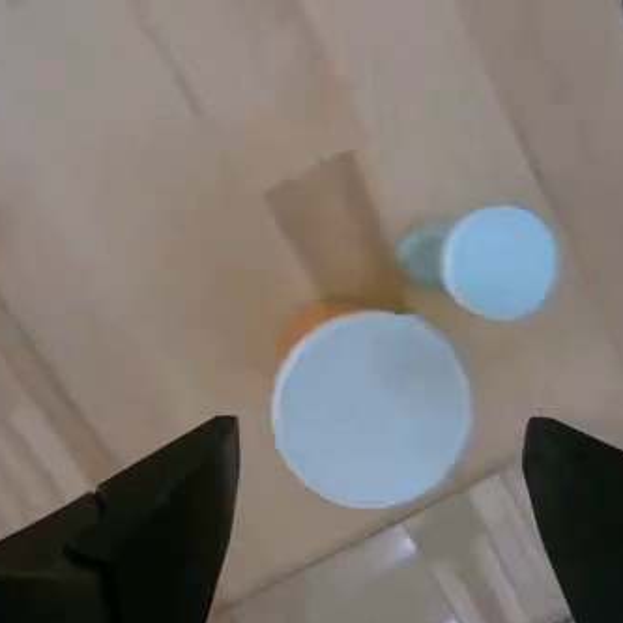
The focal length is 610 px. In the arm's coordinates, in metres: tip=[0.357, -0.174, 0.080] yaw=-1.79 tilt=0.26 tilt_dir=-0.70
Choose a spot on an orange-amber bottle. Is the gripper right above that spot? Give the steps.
Orange-amber bottle: pixel (369, 408)
Spot straight below the gripper: (371, 413)
Gap right in the image ~ 0.000 m
Gap up in the image ~ 0.002 m
Image right, in the arm's axes = (cos(yaw), sin(yaw)) = (cos(-1.79), sin(-1.79)) = (-0.217, -0.976)
Image up, in the arm's axes = (-sin(yaw), cos(yaw)) = (0.976, -0.217)
Move = gap right * image right + gap up * image up = 0.000 * (-0.217, -0.976) + 0.002 * (0.976, -0.217) = (0.002, 0.000) m
New position = tip + move = (0.357, -0.174) + (0.002, 0.000) = (0.359, -0.174) m
Length of the move = sqrt(0.002**2 + 0.000**2) = 0.002 m
Lined up (within 0.02 m)? 0.002 < 0.02, so yes
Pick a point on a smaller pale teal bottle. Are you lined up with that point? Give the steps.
Smaller pale teal bottle: pixel (494, 262)
Spot straight below the gripper: (371, 413)
Gap right in the image ~ 0.029 m
Gap up in the image ~ 0.033 m
Image right, in the arm's axes = (cos(yaw), sin(yaw)) = (cos(-1.79), sin(-1.79)) = (-0.217, -0.976)
Image up, in the arm's axes = (-sin(yaw), cos(yaw)) = (0.976, -0.217)
Move = gap right * image right + gap up * image up = 0.029 * (-0.217, -0.976) + 0.033 * (0.976, -0.217) = (0.026, -0.035) m
New position = tip + move = (0.357, -0.174) + (0.026, -0.035) = (0.383, -0.209) m
Length of the move = sqrt(0.026**2 + (-0.035)**2) = 0.044 m
Lined up (within 0.02 m)? 0.044 >= 0.02, so no
